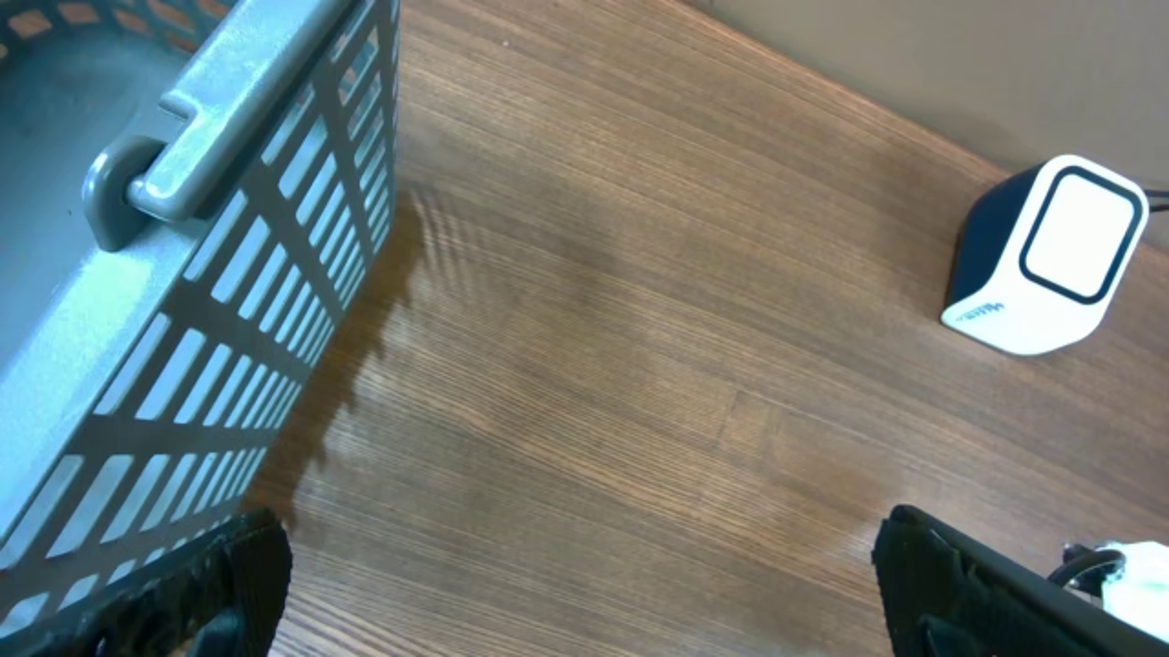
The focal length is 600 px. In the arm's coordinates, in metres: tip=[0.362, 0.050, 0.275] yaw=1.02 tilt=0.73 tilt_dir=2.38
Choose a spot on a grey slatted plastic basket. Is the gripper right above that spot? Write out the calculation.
Grey slatted plastic basket: pixel (212, 152)
Spot straight below the gripper: (498, 496)
Error right in the picture ~ -0.067 m
Error up in the picture ~ 0.067 m
Picture right, in the arm's axes = (cos(yaw), sin(yaw)) = (cos(1.02), sin(1.02)) = (0.523, 0.852)
Picture up, in the arm's axes = (-sin(yaw), cos(yaw)) = (-0.852, 0.523)
Move = error right * picture right + error up * picture up = -0.067 * (0.523, 0.852) + 0.067 * (-0.852, 0.523) = (-0.092, -0.022) m
Goal = tip + move = (0.362, 0.050) + (-0.092, -0.022) = (0.270, 0.028) m
Distance to move = sqrt((-0.092)**2 + (-0.022)**2) = 0.095 m
Lined up (within 0.02 m)? 0.095 >= 0.02, so no
